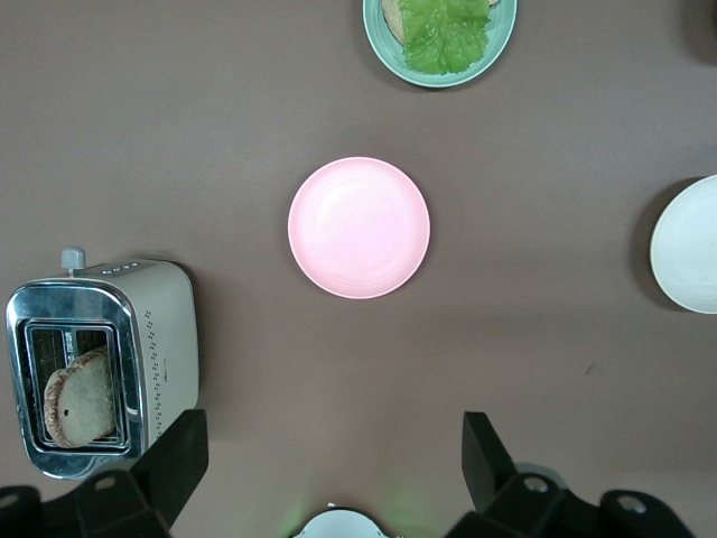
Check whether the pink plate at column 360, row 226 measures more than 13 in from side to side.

nope

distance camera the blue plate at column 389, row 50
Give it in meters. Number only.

0.582

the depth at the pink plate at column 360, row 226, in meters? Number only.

0.631

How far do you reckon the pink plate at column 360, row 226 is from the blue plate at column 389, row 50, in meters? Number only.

0.241

